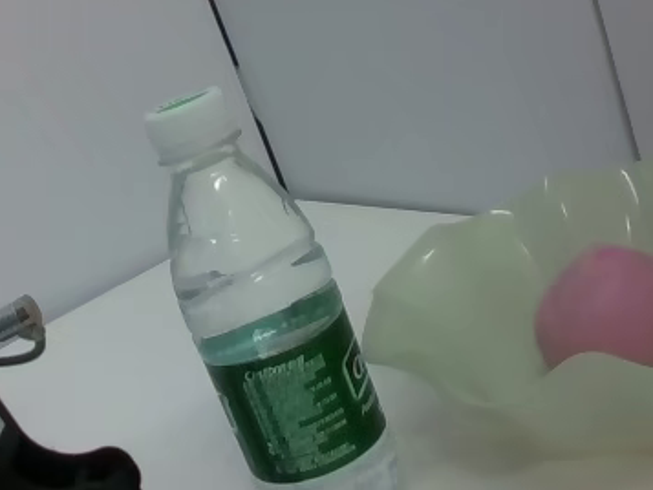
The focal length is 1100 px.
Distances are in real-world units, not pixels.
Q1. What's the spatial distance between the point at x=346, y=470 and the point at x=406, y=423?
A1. About 8.6 centimeters.

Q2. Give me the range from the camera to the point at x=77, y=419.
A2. About 64.7 centimeters.

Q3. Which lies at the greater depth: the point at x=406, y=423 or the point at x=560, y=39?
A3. The point at x=560, y=39.

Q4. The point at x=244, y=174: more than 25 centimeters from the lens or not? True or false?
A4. True.

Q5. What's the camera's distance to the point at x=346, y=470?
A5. About 42.6 centimeters.

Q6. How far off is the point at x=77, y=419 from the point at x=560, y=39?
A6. About 34.6 centimeters.

